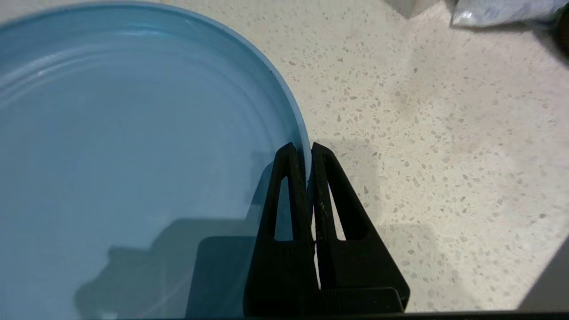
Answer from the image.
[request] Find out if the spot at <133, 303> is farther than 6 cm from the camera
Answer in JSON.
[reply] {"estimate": true}
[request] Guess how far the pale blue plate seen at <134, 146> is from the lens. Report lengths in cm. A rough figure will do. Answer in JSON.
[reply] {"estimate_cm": 16}
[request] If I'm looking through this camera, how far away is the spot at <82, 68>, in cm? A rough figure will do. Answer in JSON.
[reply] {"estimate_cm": 18}
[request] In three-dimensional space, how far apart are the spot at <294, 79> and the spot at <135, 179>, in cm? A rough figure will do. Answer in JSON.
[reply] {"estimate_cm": 11}
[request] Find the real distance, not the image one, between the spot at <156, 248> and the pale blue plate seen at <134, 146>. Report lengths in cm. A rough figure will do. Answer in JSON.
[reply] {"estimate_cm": 6}
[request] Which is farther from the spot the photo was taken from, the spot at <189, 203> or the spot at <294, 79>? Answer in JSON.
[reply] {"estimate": "spot at <294, 79>"}
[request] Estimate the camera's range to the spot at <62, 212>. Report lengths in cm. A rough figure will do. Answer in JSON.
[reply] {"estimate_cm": 14}
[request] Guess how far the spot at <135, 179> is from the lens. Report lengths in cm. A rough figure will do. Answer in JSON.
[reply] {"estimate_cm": 15}
